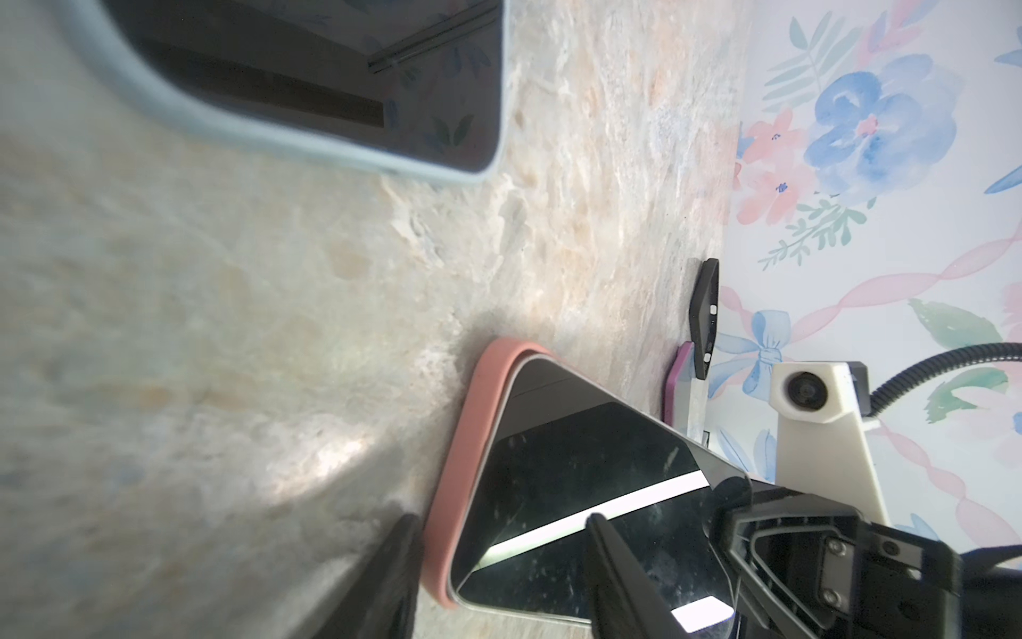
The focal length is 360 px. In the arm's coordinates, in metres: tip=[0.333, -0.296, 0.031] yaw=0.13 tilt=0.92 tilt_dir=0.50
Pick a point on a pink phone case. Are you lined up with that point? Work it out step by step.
Pink phone case: at (477, 422)
Going straight down, the gripper lands at: (480, 523)
Offset right in the picture ~ 0.005 m
Offset up in the picture ~ 0.025 m
Picture right, in the arm's axes = (cos(yaw), sin(yaw)) = (cos(0.13), sin(0.13)) = (0.992, 0.130)
Picture up, in the arm's axes = (-sin(yaw), cos(yaw)) = (-0.130, 0.992)
Move = offset right * picture right + offset up * picture up = 0.005 * (0.992, 0.130) + 0.025 * (-0.130, 0.992) = (0.002, 0.025) m
New position = tip + move = (0.333, -0.296) + (0.002, 0.025) = (0.335, -0.271) m
Length of the move = sqrt(0.002**2 + 0.025**2) = 0.025 m
Lined up (within 0.02 m)? 0.025 >= 0.02, so no
